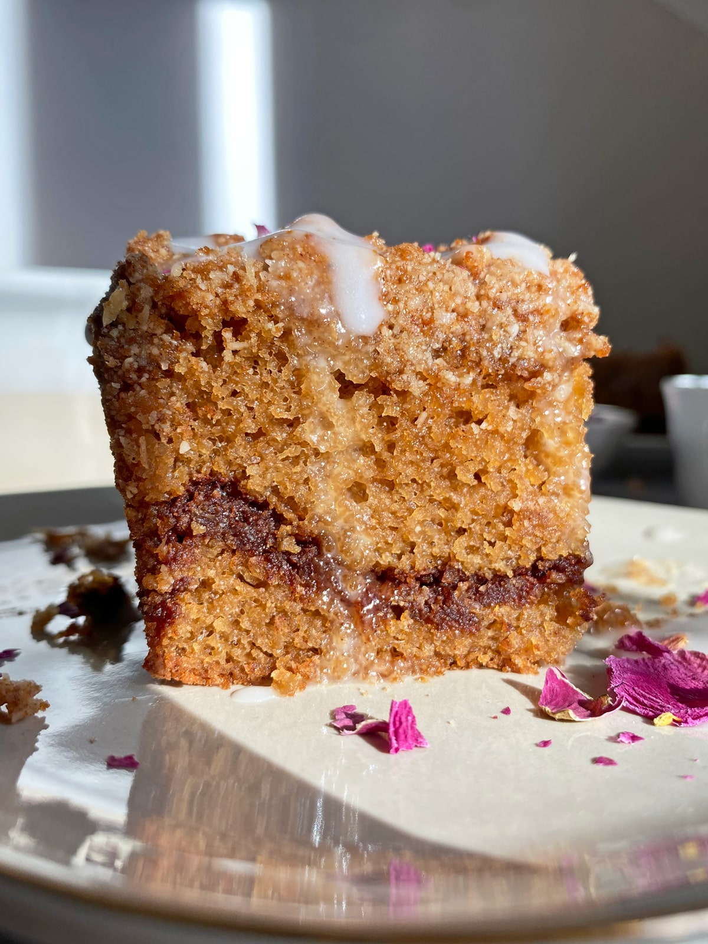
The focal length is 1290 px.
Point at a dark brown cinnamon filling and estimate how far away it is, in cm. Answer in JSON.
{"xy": [325, 570], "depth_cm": 17.4}
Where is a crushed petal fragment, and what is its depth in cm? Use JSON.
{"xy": [390, 728], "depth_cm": 15.6}
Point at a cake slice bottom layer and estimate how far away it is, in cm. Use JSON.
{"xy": [330, 604], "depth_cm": 17.4}
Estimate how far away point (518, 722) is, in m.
0.16
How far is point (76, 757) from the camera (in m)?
0.15
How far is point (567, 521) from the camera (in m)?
0.17
